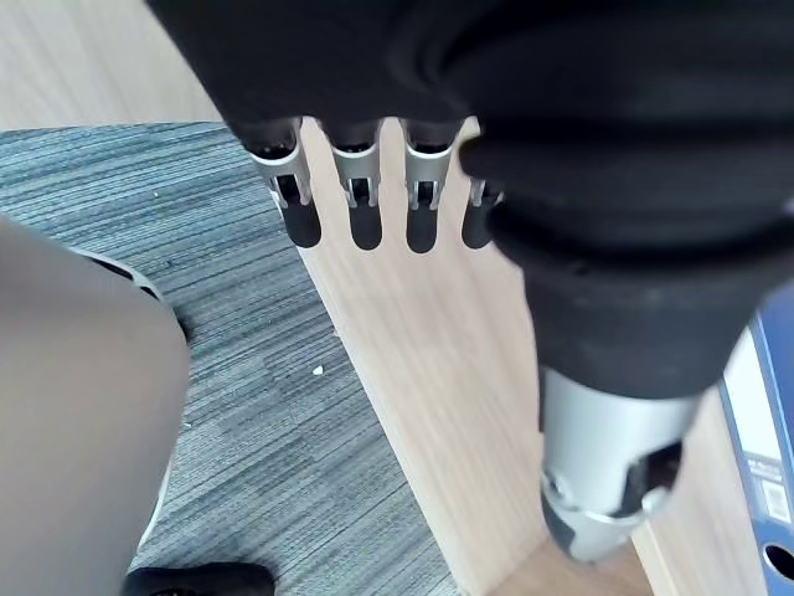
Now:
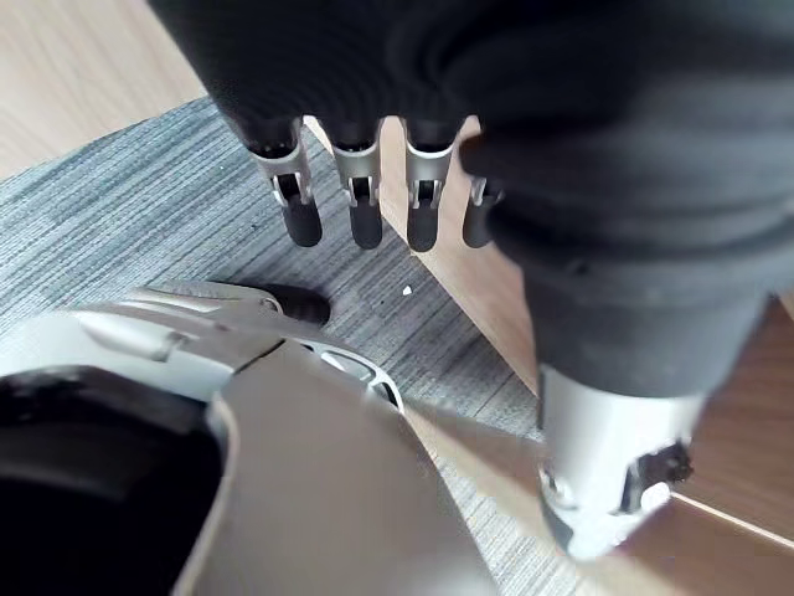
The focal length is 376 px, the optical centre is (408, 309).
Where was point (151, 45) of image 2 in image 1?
[106, 65]
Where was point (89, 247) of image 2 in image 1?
out of view
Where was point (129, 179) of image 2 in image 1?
[46, 177]
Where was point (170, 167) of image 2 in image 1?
[98, 177]
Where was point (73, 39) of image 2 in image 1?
[14, 37]
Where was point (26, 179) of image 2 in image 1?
out of view
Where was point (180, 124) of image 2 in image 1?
[127, 139]
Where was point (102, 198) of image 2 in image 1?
[6, 187]
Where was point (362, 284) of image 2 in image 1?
[272, 352]
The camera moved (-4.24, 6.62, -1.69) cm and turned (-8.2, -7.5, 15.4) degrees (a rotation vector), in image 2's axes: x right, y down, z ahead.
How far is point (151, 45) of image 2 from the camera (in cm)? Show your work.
Match in image 1: (106, 65)
Lens distortion: small
Without the rotation = (106, 65) rotated by (8.2, 7.5, -15.4) degrees = (100, 98)
Shift in y = 98 - 45 = 53 px
Pixels from centre = 98 - 309 = -211 px
Depth = (focal length * move down - pixels from centre * move ahead) / shift = (376 * 6.62 - (-211) * (-1.69)) / 53 = (2489.12 - 356.59) / 53 = 2132.53 / 53 = 40.2 cm
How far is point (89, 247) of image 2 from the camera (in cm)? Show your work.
Match in image 1: out of view, so can't triangulate
Depth by eye ≈ 52.4 cm
